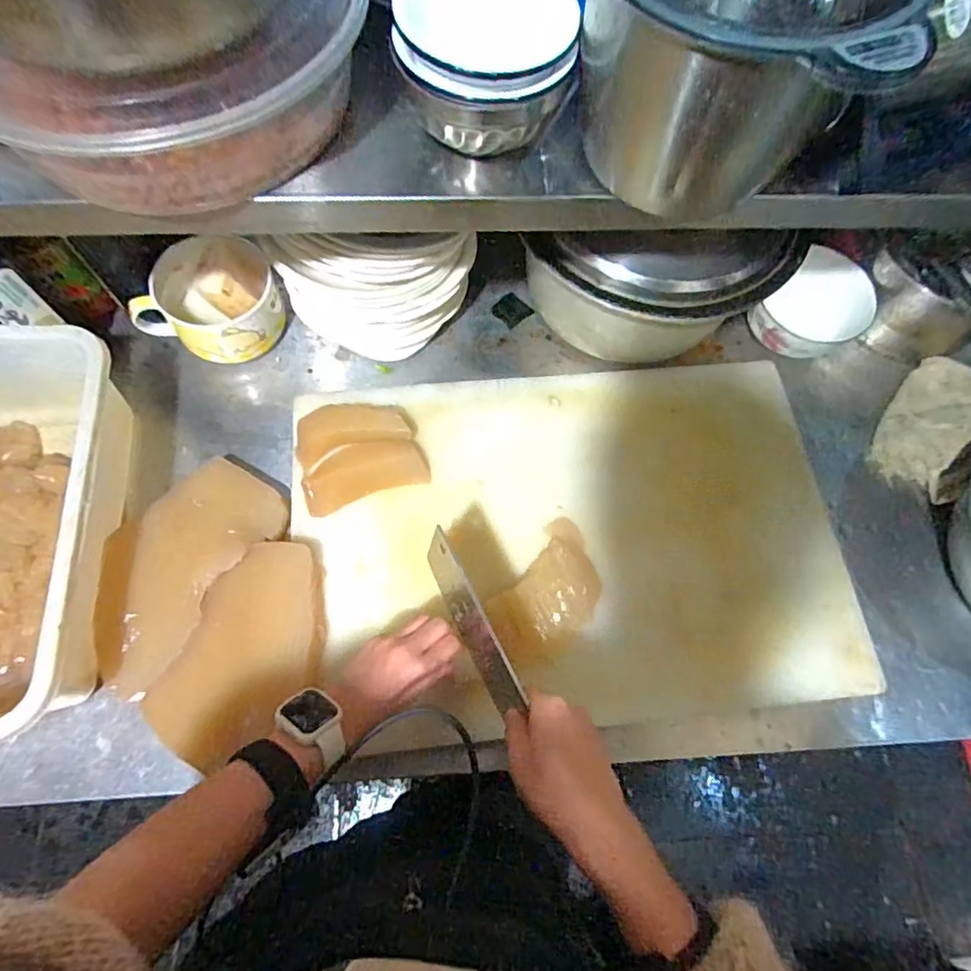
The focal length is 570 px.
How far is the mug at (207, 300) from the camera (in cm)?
68.1
